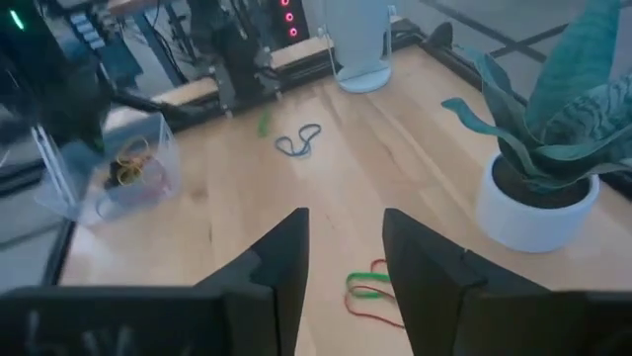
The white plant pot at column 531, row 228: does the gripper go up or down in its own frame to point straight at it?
Down.
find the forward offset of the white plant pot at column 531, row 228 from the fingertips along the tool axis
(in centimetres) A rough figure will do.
Approximately 18 cm.
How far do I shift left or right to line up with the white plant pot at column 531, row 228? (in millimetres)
204 mm to the right.
